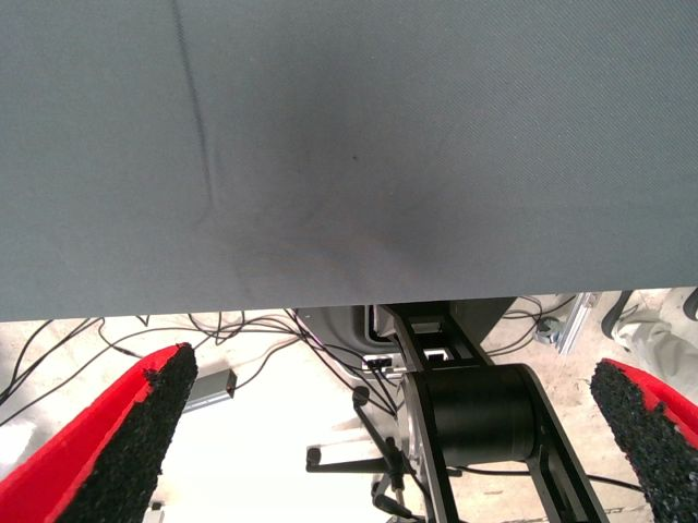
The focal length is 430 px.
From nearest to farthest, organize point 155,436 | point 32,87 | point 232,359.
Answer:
point 155,436, point 32,87, point 232,359

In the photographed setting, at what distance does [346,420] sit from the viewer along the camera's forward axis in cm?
152.0

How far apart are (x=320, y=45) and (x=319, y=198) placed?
68 millimetres

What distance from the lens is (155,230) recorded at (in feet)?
0.681

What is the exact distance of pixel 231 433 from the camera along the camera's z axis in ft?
4.963

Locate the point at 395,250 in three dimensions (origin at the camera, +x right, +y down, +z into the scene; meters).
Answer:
(0.021, -0.008, 0.227)

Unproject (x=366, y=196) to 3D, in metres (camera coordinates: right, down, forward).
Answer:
(0.005, -0.034, 0.210)

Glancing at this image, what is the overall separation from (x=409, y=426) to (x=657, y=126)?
16.62 inches

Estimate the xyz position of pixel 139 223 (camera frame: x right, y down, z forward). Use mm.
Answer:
(-106, -20, 205)

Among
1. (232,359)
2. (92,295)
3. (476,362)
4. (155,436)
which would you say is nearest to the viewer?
(155,436)

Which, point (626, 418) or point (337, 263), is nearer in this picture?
point (626, 418)

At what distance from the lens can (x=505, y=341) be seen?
1.358 metres

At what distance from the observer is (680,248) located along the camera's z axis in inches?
9.55

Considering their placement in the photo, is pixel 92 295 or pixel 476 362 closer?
pixel 92 295

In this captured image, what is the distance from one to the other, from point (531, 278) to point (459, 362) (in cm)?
39.0

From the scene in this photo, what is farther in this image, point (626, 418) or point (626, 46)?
point (626, 46)

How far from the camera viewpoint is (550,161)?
0.686 feet

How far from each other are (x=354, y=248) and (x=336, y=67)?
8.8cm

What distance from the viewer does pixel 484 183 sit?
8.34 inches

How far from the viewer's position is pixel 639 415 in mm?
82

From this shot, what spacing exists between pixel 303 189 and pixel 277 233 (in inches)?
1.08

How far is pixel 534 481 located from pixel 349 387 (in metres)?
0.960

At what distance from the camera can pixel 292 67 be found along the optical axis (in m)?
0.176
